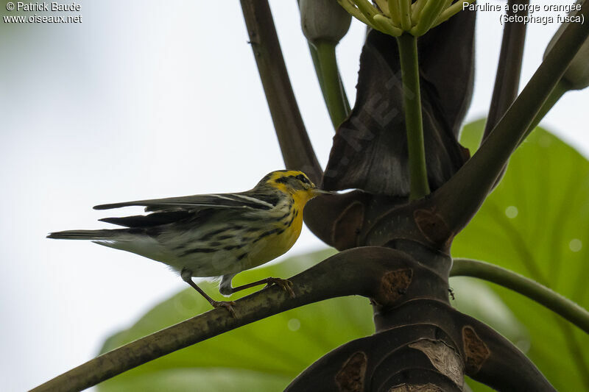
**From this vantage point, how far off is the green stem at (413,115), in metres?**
0.461

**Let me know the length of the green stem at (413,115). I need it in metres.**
0.072

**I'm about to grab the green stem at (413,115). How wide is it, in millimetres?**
6

